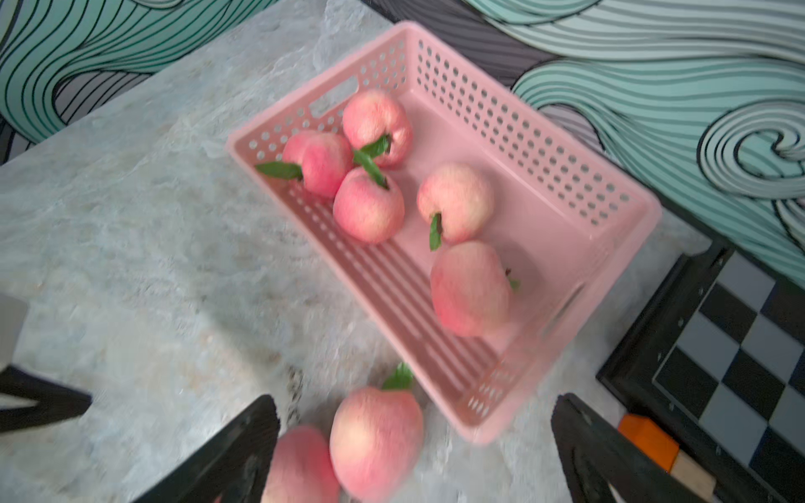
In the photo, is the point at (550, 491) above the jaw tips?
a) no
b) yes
a
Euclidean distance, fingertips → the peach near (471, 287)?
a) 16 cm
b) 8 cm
a
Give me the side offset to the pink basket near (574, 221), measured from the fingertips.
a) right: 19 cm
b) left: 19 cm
a
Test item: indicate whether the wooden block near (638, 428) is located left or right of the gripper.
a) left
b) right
b
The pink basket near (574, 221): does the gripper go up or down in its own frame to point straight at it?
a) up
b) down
b
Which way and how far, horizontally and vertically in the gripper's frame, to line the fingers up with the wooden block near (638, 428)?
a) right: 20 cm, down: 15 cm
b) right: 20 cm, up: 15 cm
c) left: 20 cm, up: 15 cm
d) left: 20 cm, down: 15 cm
a
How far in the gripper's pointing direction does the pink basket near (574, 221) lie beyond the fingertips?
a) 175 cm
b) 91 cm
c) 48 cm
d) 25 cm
d
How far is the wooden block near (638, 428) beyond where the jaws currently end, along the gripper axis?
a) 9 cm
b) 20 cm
a
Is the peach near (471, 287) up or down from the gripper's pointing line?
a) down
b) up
a
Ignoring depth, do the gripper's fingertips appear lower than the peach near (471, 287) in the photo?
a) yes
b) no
a
